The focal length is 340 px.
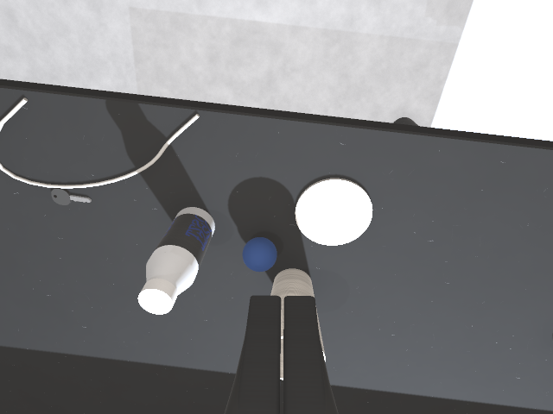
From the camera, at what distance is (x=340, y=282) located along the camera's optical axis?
16.74 inches

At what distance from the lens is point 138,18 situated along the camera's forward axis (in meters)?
1.118

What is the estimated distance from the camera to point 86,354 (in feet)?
1.738

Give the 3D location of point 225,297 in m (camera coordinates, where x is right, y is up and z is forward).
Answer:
(-0.068, -0.123, 0.451)

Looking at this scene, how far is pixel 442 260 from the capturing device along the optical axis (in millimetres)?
399

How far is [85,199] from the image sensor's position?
384 millimetres

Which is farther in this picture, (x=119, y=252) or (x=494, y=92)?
(x=494, y=92)

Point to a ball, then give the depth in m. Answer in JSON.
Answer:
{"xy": [259, 254], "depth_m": 0.367}

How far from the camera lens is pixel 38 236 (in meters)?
0.419

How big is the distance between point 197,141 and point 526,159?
1.086 ft

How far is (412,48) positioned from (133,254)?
1.103 metres

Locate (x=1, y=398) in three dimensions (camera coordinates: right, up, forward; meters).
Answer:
(-0.498, -0.346, 0.607)

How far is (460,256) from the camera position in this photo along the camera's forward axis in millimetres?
395

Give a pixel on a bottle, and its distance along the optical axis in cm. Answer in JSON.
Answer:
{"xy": [176, 260], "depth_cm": 30.7}

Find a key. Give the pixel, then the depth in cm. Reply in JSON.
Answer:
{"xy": [66, 197], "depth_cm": 38.4}

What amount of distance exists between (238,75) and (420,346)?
1.030 metres

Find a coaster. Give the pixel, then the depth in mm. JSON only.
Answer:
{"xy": [333, 211], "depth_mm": 371}

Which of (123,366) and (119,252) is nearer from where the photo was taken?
(119,252)

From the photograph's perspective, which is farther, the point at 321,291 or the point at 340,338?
the point at 340,338

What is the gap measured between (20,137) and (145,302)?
23.2 cm

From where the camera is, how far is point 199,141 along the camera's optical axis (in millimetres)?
345
